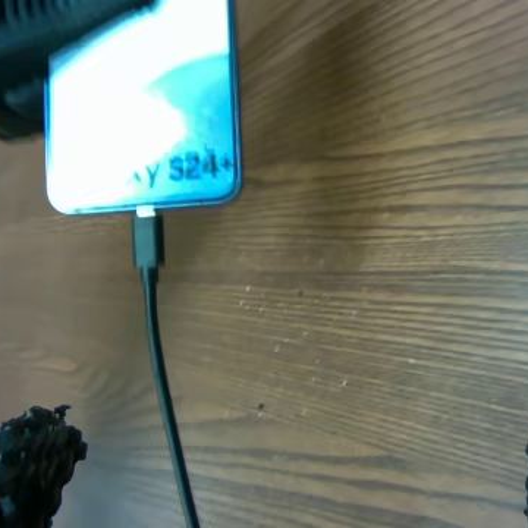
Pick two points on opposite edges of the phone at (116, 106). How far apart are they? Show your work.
Real size ~ 7.4 cm
Opposite edges: (45, 109), (237, 102)
Size in the image = sqrt((237 - 45)**2 + (109 - 102)**2) = 192 px
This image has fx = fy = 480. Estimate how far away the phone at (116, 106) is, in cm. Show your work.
Depth = focal length * real size / size in the image = 480 * 7.4 / 192 = 18.5 cm
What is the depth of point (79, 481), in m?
0.439
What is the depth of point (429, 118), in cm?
24.3
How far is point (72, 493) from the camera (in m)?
0.445
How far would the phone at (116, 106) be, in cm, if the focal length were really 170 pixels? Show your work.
Depth = focal length * real size / size in the image = 170 * 7.4 / 192 = 6.6 cm
